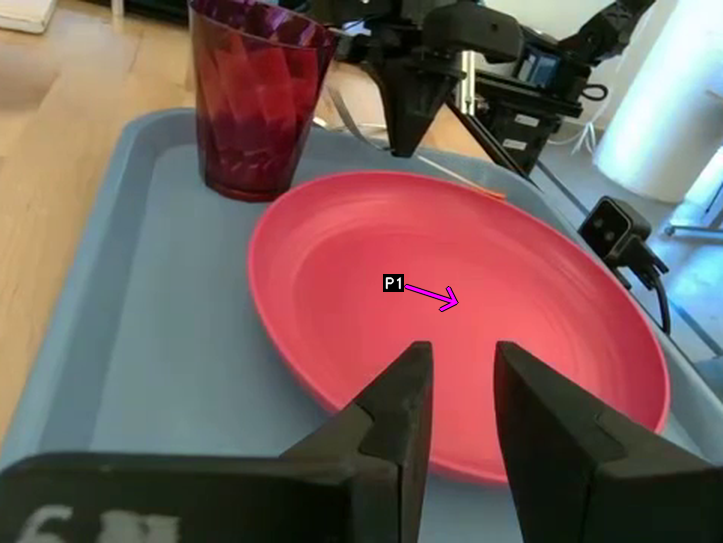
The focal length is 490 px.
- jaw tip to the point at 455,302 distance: 8.6 in
